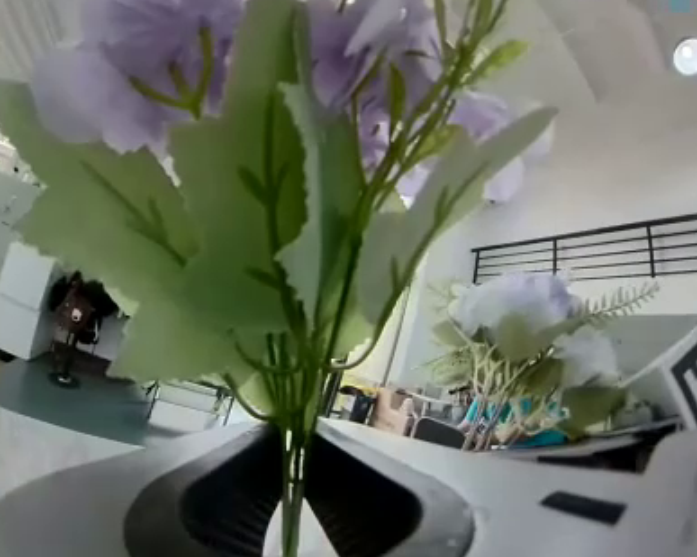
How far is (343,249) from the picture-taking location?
8.1 cm

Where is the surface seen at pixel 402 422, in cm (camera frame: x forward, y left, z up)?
(342.3, -77.5, -190.7)

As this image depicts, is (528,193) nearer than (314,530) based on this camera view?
No

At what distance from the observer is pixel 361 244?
0.269 feet

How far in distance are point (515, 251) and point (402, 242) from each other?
5.62m

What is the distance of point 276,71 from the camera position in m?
0.06

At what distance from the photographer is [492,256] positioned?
16.785ft

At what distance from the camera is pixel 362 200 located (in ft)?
0.26

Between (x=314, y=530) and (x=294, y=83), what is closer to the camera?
(x=294, y=83)

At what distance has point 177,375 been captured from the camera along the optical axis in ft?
0.24

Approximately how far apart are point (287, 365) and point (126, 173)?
0.08 meters

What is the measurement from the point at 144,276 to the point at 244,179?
4.2 cm

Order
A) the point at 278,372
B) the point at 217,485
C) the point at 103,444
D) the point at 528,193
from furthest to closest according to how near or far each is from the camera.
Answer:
1. the point at 528,193
2. the point at 103,444
3. the point at 278,372
4. the point at 217,485

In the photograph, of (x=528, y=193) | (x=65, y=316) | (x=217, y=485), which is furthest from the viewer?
(x=528, y=193)

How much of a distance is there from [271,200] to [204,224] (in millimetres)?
20

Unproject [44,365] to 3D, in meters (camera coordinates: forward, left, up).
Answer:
(1.481, 2.768, -0.812)

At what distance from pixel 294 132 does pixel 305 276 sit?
0.128 feet

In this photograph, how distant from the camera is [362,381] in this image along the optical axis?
408.3cm

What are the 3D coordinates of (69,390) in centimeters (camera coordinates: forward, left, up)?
(144.1, 230.4, -96.2)

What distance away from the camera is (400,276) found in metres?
0.09

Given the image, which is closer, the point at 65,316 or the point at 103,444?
the point at 103,444

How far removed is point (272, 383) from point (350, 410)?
13.507 ft

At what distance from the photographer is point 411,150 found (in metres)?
0.08
